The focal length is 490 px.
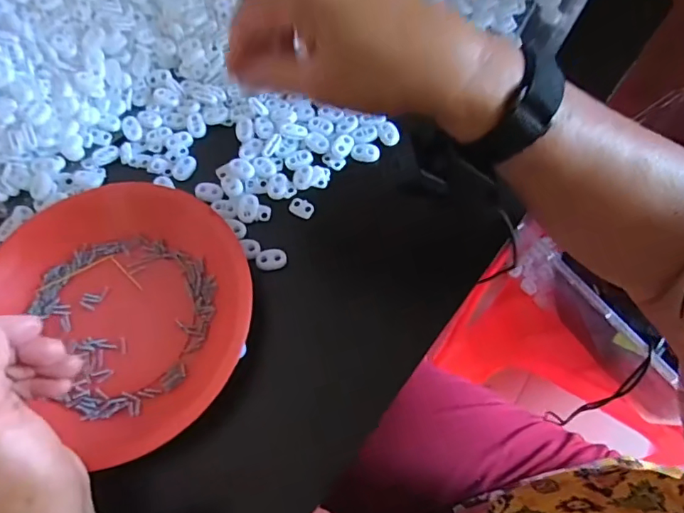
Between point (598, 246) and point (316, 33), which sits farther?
point (598, 246)

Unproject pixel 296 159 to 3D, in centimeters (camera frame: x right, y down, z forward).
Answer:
(-3.7, -7.9, 40.1)

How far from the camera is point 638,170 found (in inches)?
10.33

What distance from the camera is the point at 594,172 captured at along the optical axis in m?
0.261

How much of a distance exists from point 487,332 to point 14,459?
0.576m

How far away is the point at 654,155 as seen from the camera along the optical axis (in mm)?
269

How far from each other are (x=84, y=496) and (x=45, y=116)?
30.0 cm

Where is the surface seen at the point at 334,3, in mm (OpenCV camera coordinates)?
(-3, -116, 226)

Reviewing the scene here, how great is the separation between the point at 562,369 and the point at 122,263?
533 mm

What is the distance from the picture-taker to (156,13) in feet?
1.437

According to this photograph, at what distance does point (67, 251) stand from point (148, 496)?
0.613 ft

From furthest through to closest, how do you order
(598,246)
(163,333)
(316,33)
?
(163,333)
(598,246)
(316,33)

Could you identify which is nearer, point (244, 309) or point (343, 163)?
point (244, 309)

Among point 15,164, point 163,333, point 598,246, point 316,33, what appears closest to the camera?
point 316,33

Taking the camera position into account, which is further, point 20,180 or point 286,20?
point 20,180

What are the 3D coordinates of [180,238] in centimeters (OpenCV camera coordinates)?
(-12.1, -1.4, 37.1)

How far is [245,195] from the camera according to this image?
384 millimetres

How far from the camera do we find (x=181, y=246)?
1.220 feet

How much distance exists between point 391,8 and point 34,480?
27.1cm

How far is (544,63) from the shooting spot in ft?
0.804

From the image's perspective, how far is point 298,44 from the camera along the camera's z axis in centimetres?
24.0

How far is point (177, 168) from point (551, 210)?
0.286 metres

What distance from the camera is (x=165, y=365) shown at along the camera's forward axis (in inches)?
13.35
